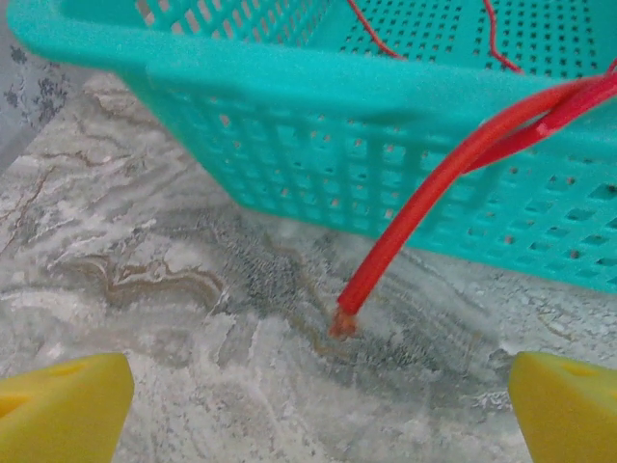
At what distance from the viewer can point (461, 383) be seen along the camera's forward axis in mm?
137

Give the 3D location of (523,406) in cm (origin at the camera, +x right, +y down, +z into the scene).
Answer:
(5.0, 4.1, 8.8)

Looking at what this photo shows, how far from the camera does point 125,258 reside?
0.180 m

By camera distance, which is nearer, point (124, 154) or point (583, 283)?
point (583, 283)

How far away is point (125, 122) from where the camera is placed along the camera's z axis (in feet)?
0.796

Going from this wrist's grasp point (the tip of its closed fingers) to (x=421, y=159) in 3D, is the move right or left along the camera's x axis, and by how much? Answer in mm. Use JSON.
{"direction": "right", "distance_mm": 27}

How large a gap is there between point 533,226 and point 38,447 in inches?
5.54

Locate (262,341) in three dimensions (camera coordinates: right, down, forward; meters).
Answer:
(-0.020, 0.044, 0.152)

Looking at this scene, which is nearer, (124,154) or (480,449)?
(480,449)

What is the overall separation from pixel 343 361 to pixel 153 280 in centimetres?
9.3

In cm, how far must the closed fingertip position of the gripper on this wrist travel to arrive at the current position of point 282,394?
5.4

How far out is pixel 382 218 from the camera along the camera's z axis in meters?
0.150

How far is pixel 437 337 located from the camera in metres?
0.148

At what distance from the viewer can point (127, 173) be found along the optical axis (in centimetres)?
21.5

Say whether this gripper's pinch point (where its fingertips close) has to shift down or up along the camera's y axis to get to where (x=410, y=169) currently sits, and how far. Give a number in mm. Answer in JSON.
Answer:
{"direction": "up", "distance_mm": 53}

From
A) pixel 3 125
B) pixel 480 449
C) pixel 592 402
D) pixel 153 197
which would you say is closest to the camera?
pixel 592 402

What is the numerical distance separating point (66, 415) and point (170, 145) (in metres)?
0.181

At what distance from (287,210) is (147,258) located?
71 millimetres

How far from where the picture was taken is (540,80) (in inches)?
2.66

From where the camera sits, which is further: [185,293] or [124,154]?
[124,154]

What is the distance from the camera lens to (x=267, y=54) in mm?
80

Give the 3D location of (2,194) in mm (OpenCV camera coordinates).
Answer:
(-176, -21, 212)

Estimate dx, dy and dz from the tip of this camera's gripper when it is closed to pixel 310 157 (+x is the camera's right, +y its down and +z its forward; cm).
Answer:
(-0.2, -5.8, 2.7)

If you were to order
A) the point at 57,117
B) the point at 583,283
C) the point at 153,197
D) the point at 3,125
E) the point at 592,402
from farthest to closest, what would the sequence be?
the point at 3,125
the point at 57,117
the point at 153,197
the point at 583,283
the point at 592,402

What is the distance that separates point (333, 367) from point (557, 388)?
0.082 metres

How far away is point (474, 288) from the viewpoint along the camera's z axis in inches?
6.24

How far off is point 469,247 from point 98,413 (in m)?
0.135
